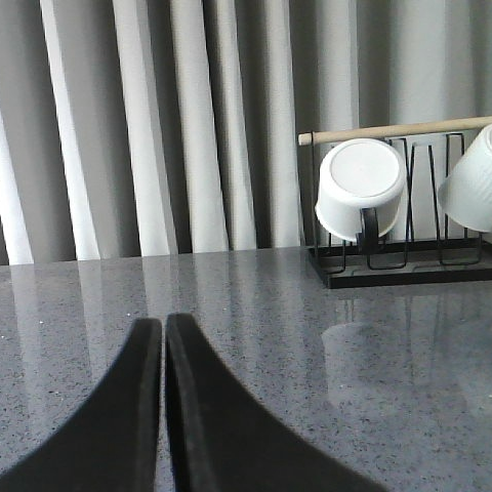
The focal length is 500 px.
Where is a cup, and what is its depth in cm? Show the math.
Location: (363, 171)
Edge pixels: (347, 240), (371, 139)
Size in pixels = sqrt((371 - 347)^2 + (240 - 139)^2) = 104 px
True size: about 11.9 cm
Depth = focal length * true size / size in pixels = 500 * 11.9 / 104 = 57.2 cm
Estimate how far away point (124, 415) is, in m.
0.075
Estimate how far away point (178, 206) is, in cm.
82.6
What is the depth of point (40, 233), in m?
0.840
